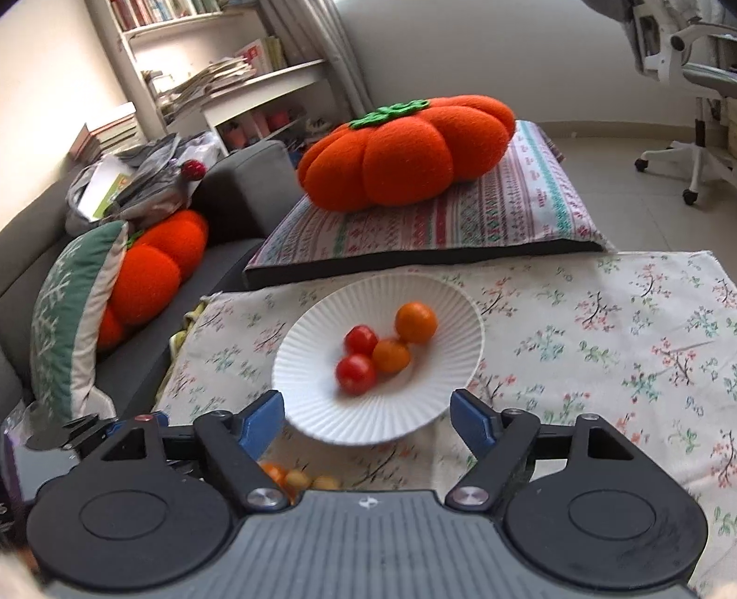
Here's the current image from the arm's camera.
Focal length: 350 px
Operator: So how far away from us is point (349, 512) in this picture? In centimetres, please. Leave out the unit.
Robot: 5.2
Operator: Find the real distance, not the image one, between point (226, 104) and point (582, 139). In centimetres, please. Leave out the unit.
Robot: 177.4
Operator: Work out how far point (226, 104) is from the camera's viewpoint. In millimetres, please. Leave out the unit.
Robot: 1101
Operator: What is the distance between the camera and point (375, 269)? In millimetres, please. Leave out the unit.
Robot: 483
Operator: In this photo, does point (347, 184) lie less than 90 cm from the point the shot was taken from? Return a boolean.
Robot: true
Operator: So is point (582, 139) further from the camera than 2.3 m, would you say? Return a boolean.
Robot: false
